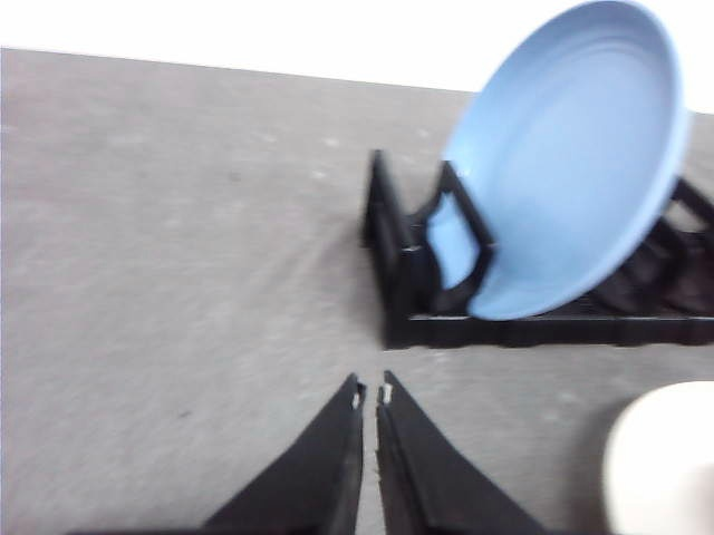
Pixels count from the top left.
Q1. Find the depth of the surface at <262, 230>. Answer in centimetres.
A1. Its depth is about 40.3 centimetres.

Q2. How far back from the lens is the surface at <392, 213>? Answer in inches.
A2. Somewhere near 12.1 inches.

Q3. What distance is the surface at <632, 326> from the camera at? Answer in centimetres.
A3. I'd estimate 34.2 centimetres.

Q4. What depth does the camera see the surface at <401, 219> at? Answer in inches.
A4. The camera is 11.6 inches from the surface at <401, 219>.

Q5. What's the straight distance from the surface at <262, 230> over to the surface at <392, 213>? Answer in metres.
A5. It's about 0.138 metres.

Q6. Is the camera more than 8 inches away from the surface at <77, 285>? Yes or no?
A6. Yes.

